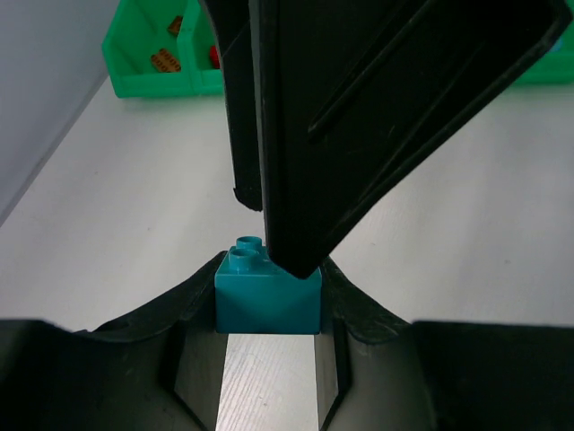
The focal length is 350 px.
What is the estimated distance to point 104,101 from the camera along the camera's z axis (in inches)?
21.07

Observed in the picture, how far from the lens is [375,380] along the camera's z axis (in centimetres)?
5.3

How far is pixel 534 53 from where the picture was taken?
0.224ft

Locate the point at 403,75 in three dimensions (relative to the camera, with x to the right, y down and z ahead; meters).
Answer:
(0.026, -0.032, 0.076)

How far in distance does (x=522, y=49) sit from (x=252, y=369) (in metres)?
0.346

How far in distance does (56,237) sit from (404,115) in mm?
500

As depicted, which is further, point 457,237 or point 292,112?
point 457,237

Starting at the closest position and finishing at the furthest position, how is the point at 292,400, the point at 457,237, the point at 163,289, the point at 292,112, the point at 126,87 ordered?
the point at 292,112
the point at 292,400
the point at 457,237
the point at 163,289
the point at 126,87

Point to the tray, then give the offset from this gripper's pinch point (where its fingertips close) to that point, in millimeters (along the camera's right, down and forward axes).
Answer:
(143, 84), offset (-186, -203, 327)

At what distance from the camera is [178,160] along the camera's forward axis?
1.525 feet

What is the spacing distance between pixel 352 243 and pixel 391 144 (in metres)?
0.307

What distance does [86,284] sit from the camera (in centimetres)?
42.2

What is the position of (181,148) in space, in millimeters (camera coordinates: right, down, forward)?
(-137, -97, 472)

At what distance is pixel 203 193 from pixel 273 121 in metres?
0.377

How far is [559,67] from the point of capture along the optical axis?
1.231ft

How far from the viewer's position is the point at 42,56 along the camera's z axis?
499 millimetres

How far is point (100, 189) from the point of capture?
471 mm

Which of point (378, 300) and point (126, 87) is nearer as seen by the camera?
point (378, 300)
